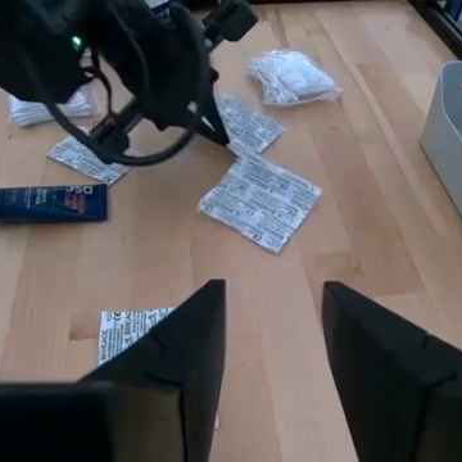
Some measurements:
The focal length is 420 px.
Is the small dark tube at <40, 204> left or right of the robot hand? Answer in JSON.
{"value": "left"}

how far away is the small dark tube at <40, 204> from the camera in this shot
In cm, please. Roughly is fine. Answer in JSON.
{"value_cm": 36}

